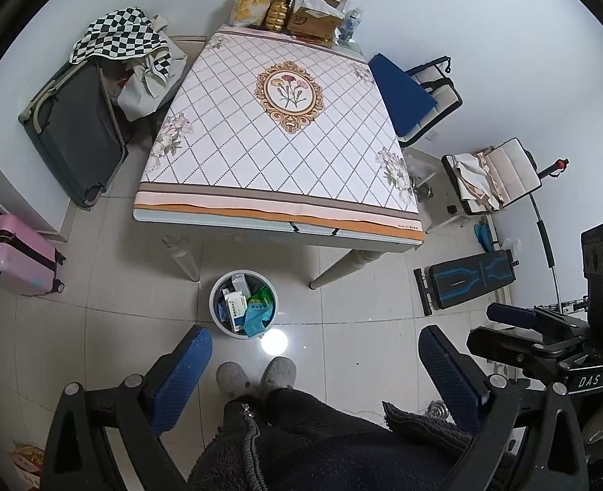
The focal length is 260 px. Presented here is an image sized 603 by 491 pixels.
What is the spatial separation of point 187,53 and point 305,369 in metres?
1.715

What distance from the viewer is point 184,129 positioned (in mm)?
514

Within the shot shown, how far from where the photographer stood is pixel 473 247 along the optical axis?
1.825 m

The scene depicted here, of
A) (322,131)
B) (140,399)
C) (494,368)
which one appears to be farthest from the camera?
(494,368)

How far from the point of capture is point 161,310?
3.202 ft

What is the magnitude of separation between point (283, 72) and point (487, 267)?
1761 mm

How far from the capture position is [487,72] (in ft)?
3.247

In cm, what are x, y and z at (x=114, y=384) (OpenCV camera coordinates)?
(-84.1, 60.0, 77.5)

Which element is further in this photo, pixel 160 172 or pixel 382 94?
pixel 382 94

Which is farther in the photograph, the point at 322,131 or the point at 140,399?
the point at 322,131

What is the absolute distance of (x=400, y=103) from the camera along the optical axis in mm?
1144

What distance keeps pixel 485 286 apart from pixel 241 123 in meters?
1.764

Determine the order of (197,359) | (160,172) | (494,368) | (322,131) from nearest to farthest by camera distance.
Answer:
1. (197,359)
2. (160,172)
3. (322,131)
4. (494,368)

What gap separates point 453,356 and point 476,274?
1786mm

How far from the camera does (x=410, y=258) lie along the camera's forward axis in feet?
4.969

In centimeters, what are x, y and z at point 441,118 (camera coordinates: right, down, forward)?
(71.5, -66.7, 105.9)

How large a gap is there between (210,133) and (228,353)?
875mm

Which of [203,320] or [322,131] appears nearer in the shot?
[322,131]

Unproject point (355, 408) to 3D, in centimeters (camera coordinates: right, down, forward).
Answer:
(26.1, 81.5, 107.0)

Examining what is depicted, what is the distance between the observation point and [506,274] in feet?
4.919

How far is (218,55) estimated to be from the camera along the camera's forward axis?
0.659 meters

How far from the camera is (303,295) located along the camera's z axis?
1.207 meters

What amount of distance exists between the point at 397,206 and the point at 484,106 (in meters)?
1.532
